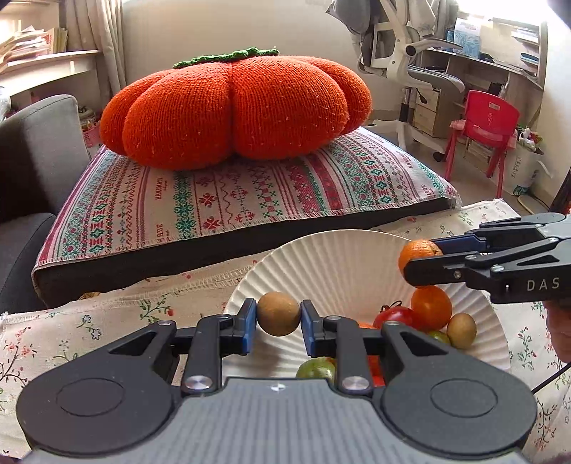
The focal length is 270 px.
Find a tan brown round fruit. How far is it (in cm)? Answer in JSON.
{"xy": [278, 313], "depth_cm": 14.2}
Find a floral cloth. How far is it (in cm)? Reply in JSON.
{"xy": [107, 316], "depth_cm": 18.4}
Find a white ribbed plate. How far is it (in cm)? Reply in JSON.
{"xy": [348, 271], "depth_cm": 21.6}
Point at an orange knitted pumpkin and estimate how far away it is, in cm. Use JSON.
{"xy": [254, 104], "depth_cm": 20.9}
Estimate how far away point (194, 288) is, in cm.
21.8
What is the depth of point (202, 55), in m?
1.395
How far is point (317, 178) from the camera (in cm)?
27.9
